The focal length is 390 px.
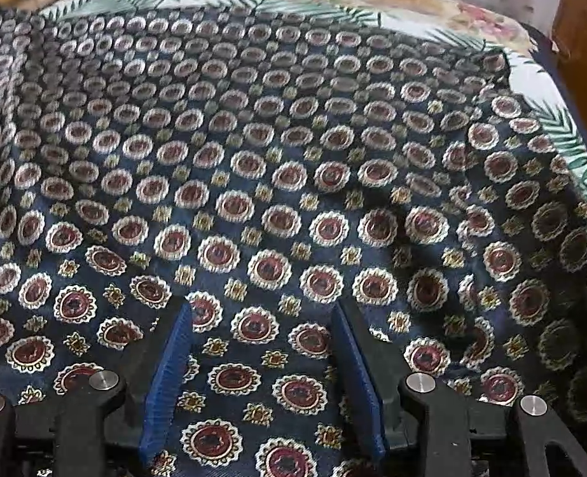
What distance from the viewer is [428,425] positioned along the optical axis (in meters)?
0.07

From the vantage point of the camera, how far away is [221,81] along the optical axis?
0.21 m

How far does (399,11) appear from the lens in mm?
1008

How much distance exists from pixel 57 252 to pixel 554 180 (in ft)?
0.66

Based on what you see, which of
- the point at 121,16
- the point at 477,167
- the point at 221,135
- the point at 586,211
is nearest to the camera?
the point at 586,211

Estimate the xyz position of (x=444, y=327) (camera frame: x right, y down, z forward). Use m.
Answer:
(0.051, 0.030, 0.122)

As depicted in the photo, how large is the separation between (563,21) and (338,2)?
1.42 metres

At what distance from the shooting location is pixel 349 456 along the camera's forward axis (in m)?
0.09

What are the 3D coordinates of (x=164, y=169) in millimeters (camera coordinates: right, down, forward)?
(-59, -31, 172)

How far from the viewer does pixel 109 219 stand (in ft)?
0.50

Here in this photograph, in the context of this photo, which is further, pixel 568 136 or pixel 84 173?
pixel 568 136

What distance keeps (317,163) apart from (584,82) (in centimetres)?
186.2

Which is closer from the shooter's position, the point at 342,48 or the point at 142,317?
the point at 142,317

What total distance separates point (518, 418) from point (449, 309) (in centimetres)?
5.8

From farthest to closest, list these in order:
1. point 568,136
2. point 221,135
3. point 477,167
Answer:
point 568,136 → point 221,135 → point 477,167

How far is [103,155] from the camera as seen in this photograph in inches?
6.90

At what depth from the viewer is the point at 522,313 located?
0.368ft

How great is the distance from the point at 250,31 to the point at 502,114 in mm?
171

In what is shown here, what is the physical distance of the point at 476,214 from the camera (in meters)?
0.14

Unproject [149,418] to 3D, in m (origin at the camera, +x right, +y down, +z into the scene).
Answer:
(-0.029, 0.038, 0.071)

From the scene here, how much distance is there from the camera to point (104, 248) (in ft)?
0.47

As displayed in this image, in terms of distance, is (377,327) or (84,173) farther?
(84,173)

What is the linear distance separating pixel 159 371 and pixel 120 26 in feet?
0.89
